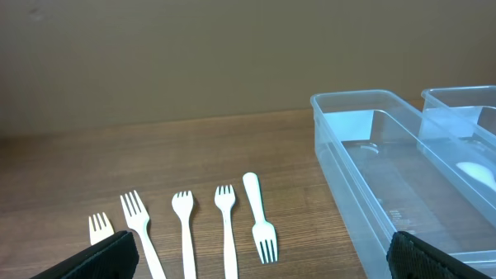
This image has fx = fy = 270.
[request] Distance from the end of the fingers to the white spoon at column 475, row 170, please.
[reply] approx. 34.9 centimeters
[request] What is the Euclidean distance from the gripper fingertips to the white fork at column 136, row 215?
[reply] approx. 31.5 centimeters
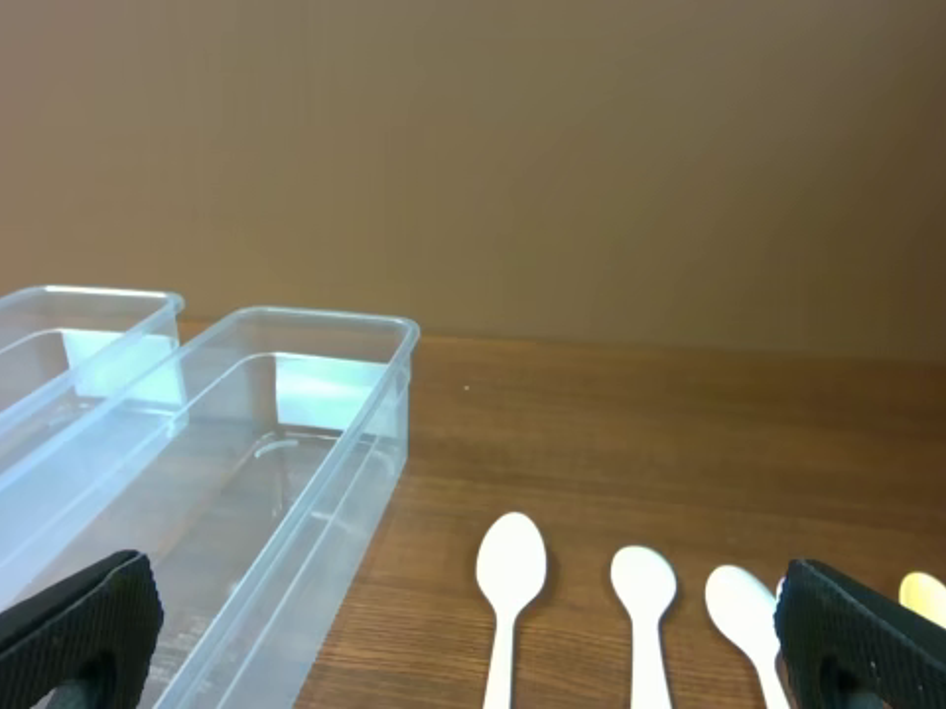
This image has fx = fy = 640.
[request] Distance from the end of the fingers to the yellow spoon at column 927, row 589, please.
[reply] approx. 33.9 centimeters
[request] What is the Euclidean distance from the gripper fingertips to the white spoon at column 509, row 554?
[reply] approx. 26.4 centimeters
